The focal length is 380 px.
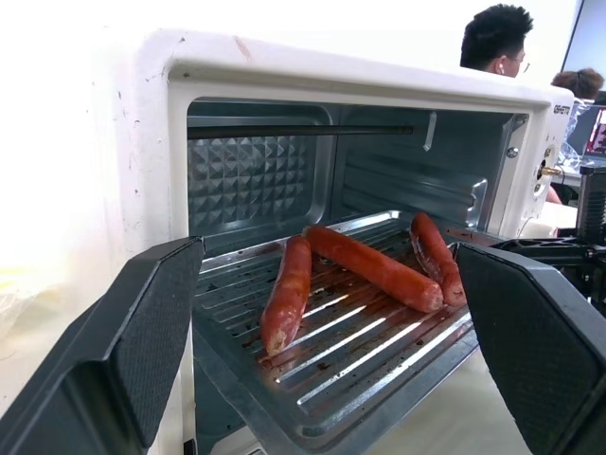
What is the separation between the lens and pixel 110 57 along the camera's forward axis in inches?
3.79

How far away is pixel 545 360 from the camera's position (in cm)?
6.7

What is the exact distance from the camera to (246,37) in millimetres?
103

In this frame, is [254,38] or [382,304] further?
[382,304]

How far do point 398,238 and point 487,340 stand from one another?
248mm

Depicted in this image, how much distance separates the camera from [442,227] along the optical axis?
326mm

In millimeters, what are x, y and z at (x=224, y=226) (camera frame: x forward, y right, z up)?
(373, -76, 2)

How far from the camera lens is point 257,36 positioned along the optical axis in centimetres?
10.5

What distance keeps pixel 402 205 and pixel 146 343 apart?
0.337 m

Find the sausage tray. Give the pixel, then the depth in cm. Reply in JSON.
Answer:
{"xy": [359, 350], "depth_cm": 18.9}

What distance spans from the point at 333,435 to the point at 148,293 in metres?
0.098

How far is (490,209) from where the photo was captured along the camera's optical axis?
0.296 m

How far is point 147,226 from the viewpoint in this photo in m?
0.102

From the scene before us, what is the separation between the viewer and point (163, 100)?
0.318ft

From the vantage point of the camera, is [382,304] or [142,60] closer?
[142,60]

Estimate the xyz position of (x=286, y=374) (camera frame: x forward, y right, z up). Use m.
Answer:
(0.166, -0.007, -0.065)

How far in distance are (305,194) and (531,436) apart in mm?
370

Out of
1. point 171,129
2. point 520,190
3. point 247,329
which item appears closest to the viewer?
point 171,129
